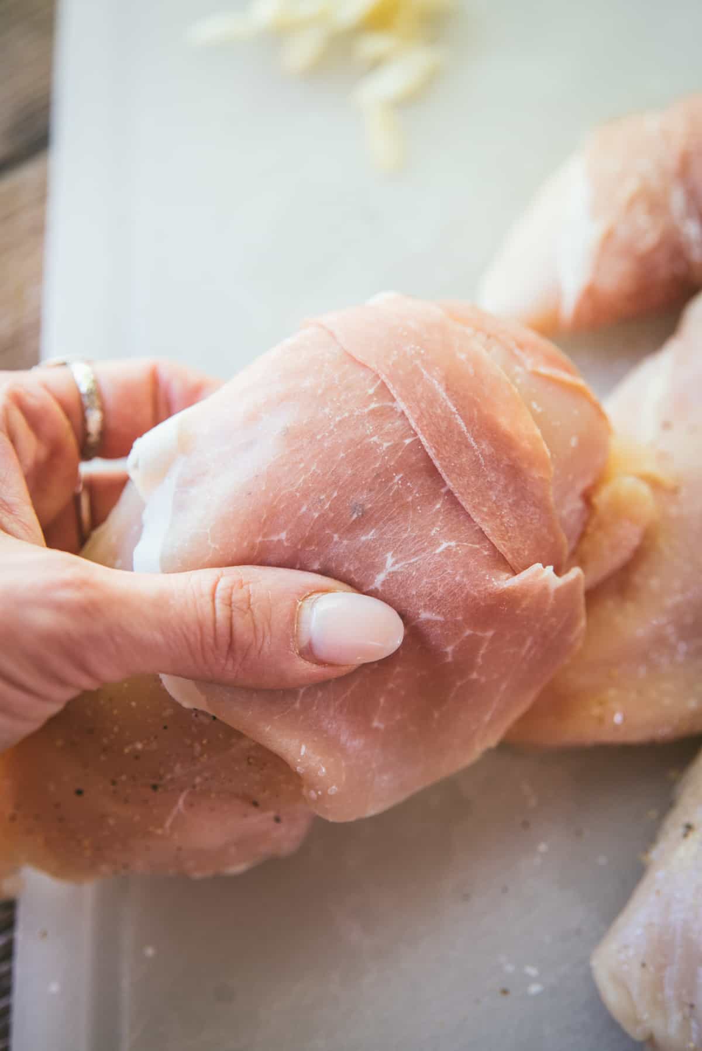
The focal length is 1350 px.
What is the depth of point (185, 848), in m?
0.249
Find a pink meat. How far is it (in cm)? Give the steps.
Location: (383, 540)
Edge pixels: (341, 313), (429, 780)
Size in the image = sqrt((429 - 341)^2 + (780 - 313)^2) = 475 px
Real size: about 7.9 cm
Depth = focal length * real size / size in the image = 1350 * 7.9 / 475 = 22.5 cm
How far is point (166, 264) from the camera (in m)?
0.339
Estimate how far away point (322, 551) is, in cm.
22.0
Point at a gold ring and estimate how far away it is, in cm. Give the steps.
Location: (86, 400)
Edge pixels: (69, 359), (96, 455)
Size in the image = sqrt((96 - 69)^2 + (455 - 359)^2) = 100 px
Real size: about 1.9 cm
Depth = focal length * real size / size in the image = 1350 * 1.9 / 100 = 25.6 cm
